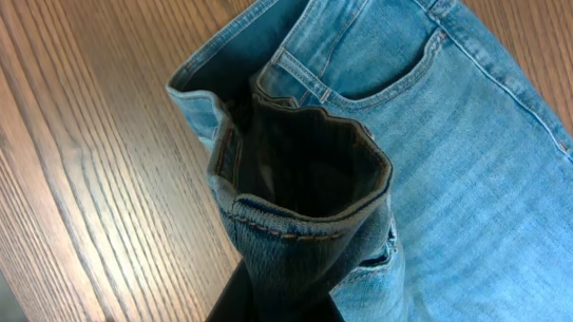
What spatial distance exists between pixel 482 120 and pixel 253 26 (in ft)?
0.662

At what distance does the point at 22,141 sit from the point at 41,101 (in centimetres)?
3.7

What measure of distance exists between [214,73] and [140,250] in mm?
161

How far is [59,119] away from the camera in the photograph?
10.45 inches

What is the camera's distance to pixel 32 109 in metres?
0.262

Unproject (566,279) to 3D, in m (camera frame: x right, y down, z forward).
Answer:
(0.252, 0.106, 0.315)

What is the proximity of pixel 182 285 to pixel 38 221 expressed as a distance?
0.130 metres

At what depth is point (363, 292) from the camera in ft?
0.963

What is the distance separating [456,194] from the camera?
29.5cm

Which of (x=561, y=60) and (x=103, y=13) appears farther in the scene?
(x=561, y=60)

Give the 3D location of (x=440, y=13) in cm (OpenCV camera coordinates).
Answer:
(12.0, -11.6, 26.6)

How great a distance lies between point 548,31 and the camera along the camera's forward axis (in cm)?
27.6

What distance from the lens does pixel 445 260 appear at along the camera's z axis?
1.000 ft

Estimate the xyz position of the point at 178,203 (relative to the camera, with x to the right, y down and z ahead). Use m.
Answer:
(-0.089, 0.035, 0.283)

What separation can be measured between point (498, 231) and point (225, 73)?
0.885 ft

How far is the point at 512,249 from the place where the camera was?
307 millimetres

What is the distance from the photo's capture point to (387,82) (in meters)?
0.275

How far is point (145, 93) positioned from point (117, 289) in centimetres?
17.0

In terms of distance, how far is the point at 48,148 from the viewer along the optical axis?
0.269 m
